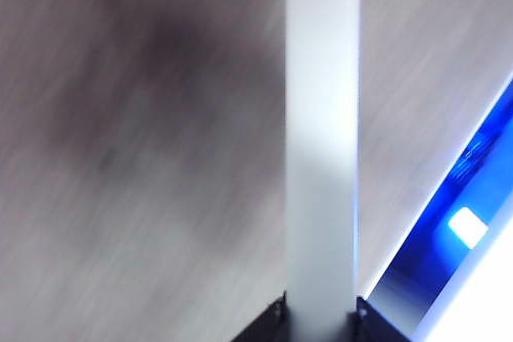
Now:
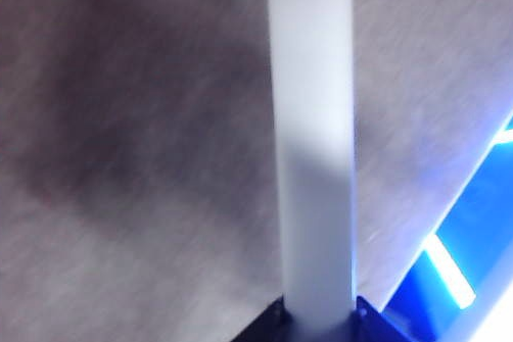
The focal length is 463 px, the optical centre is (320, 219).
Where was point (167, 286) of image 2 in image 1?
[255, 168]
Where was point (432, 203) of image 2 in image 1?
[483, 95]
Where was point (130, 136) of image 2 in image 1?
[230, 37]
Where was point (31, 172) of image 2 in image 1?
[148, 68]
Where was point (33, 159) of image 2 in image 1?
[150, 57]
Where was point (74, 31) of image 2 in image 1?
out of view
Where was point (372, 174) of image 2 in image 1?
[432, 69]
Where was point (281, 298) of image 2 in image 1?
on the gripper
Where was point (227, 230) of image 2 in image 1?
hidden
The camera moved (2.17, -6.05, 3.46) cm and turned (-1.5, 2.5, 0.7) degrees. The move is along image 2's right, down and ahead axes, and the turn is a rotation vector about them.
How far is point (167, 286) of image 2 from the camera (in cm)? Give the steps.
In image 1: (255, 168)
Lens distortion: small
Corrected for the turn = (255, 168) rotated by (1.5, -2.5, -0.7) degrees = (233, 156)
Parallax in y = 156 − 286 = -130 px
Pixels from centre = 156 − 219 = -63 px
Depth = (focal length × move down − pixels from centre × move ahead) / parallax = (463 × (-6.05) − (-63) × 3.46) / (-130) = (-2801.15 − (-217.98)) / (-130) = -2583.17 / (-130) = 19.9 cm
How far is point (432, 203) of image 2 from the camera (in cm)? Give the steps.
In image 1: (483, 95)
Lens distortion: small
Corrected for the turn = (483, 95) rotated by (1.5, -2.5, -0.7) degrees = (460, 82)
Parallax in y = 82 − 203 = -121 px
Pixels from centre = 82 − 219 = -137 px
Depth = (focal length × move down − pixels from centre × move ahead) / parallax = (463 × (-6.05) − (-137) × 3.46) / (-121) = (-2801.15 − (-474.02)) / (-121) = -2327.13 / (-121) = 19.2 cm
